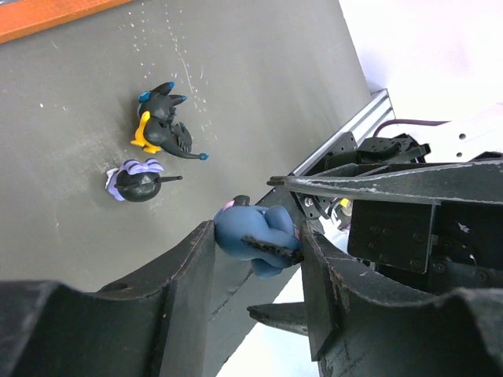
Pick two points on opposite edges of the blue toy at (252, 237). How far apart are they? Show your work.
Real size ~ 3.4 cm
Opposite edges: (226, 252), (290, 217)
Apparent size = sqrt((290 - 226)**2 + (252 - 217)**2) = 73 px
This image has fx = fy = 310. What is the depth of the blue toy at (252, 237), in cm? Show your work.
Depth = focal length * real size / apparent size = 310 * 3.4 / 73 = 14.4 cm
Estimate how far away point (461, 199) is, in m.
0.138
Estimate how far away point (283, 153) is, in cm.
44.0
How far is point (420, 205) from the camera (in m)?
0.169
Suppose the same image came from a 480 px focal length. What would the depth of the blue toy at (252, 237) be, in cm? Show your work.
Depth = focal length * real size / apparent size = 480 * 3.4 / 73 = 22.4 cm
